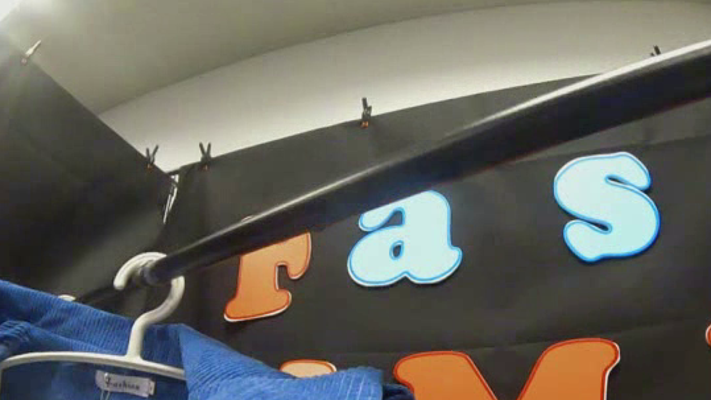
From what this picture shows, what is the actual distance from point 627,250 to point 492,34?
1.366 meters

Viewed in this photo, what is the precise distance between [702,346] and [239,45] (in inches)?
93.21

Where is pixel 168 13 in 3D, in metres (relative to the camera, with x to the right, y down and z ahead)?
(-0.997, -1.130, 1.893)

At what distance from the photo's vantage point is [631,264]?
1.949 feet

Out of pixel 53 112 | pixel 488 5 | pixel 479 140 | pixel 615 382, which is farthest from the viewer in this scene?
pixel 488 5

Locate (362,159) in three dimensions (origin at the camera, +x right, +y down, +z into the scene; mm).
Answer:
(15, -109, 986)

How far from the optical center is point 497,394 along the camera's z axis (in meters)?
0.555

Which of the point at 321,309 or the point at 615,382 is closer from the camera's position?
the point at 615,382

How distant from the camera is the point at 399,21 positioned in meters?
1.923

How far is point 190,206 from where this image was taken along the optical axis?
1.129 metres

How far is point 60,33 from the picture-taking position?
6.205 feet

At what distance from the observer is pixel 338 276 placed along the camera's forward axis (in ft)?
2.570

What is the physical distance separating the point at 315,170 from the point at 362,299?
0.413 m

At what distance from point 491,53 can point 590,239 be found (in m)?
1.182

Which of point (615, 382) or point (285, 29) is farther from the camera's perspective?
point (285, 29)

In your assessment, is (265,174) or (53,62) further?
(53,62)

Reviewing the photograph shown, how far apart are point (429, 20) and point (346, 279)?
5.289 feet

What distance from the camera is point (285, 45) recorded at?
212.2cm

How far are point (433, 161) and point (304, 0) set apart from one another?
6.693 ft

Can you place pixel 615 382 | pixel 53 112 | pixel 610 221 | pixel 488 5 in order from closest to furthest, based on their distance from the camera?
pixel 615 382
pixel 610 221
pixel 53 112
pixel 488 5

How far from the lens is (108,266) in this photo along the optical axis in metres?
0.954

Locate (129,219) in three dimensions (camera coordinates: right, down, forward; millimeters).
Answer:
(-626, 54, 1054)

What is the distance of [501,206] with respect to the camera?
757 millimetres
